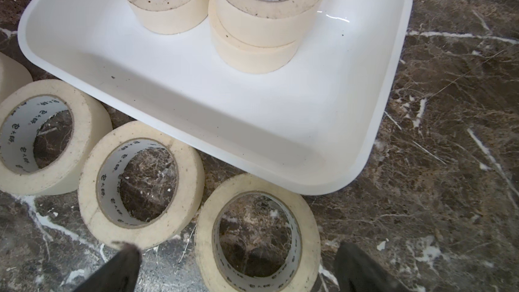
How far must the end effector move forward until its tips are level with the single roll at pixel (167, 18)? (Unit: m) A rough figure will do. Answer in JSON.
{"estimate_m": 0.22}
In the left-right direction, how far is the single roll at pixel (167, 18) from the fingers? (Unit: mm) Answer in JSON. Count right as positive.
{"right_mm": -91}
